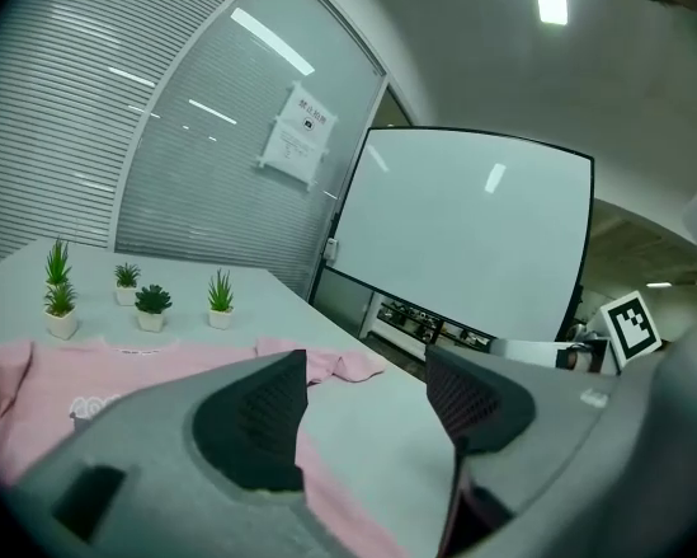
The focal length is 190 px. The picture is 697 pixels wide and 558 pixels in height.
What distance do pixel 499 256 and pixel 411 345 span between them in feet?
5.350

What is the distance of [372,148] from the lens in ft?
3.073

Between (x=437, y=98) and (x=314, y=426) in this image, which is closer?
(x=314, y=426)

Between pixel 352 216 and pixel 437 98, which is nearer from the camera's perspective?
pixel 352 216

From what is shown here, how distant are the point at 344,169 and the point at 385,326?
1824 mm

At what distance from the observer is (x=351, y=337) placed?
56.8 centimetres

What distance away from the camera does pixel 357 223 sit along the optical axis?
0.992 m

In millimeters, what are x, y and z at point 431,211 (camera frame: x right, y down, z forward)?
(371, -300, 781)

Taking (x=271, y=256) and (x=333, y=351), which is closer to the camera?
(x=333, y=351)

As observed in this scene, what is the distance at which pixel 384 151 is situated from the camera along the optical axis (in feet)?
2.952

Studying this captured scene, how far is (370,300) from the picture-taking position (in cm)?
211.9

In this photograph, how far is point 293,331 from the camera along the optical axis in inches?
19.97

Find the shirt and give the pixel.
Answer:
(26, 379)

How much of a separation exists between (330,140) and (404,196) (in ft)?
1.944

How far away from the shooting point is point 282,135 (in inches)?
30.21

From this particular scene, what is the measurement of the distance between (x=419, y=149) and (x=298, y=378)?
1.061 m

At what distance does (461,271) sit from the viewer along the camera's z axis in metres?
0.720

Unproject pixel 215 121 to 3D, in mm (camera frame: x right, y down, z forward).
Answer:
(-569, -628, 552)
